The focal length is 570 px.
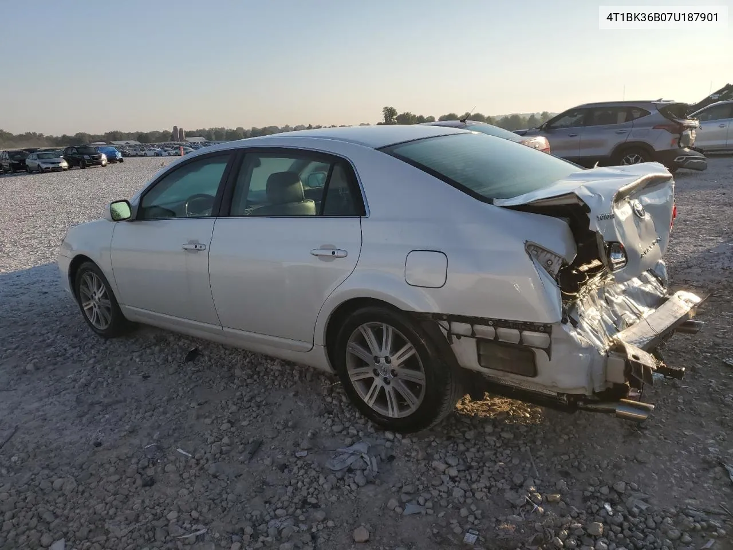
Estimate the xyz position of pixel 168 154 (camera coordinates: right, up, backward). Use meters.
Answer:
(-20.88, 12.69, -59.75)

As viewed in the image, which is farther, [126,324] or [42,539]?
[126,324]

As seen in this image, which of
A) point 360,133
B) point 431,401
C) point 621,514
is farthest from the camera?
point 360,133

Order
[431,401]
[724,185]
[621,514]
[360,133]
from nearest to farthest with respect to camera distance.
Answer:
[621,514] → [431,401] → [360,133] → [724,185]

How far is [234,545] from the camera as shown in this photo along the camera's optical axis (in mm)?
2541

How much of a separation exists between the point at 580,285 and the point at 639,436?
3.14 feet

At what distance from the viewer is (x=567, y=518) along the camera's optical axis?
254 cm

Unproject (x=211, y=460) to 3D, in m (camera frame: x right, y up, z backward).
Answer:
(-0.86, -1.04, -3.17)

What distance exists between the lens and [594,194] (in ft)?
8.85

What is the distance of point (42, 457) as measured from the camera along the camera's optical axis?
3264 mm

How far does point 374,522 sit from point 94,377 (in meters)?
2.65

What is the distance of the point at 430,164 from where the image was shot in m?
3.19

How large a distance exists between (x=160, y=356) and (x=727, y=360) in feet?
13.6

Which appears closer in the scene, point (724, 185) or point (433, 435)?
point (433, 435)

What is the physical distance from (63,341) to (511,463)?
3.96m

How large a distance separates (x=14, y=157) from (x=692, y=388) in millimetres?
39462

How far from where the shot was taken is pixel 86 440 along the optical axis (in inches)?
134

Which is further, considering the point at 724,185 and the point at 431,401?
the point at 724,185

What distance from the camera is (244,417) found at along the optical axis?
3592 mm

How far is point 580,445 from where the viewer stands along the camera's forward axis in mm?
3043

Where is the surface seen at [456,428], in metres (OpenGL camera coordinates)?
(0.52, -0.89, -3.28)

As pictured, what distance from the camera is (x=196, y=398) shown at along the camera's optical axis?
3.88 metres

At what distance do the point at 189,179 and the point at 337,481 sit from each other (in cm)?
254
